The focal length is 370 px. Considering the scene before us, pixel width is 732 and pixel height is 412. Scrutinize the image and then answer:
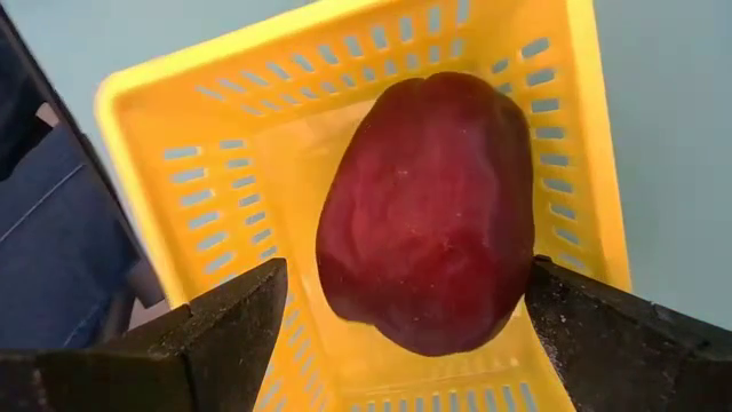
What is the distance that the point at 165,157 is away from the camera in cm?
11.5

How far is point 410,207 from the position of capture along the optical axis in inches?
3.60

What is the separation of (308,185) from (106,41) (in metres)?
0.132

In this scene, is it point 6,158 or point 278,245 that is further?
point 6,158

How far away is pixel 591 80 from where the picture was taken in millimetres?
75

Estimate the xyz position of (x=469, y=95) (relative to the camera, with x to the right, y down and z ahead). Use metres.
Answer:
(0.026, -0.029, 0.093)

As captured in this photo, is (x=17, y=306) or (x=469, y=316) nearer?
(x=469, y=316)

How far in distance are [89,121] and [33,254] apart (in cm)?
36.3

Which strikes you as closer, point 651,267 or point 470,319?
point 470,319

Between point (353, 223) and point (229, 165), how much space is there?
0.073 m

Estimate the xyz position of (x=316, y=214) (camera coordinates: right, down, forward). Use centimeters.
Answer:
(-2.3, 0.3, 16.4)

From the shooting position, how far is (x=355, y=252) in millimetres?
98

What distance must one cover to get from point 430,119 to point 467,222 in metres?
0.027

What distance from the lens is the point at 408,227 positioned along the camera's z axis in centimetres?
9.1

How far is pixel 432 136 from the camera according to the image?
9.1cm

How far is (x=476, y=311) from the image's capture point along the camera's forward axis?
9.1 centimetres

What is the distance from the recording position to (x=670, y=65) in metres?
0.108

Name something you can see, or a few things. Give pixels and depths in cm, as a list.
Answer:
- yellow tray (196, 172): 12.8 cm
- dark red fruit (429, 212): 8.9 cm
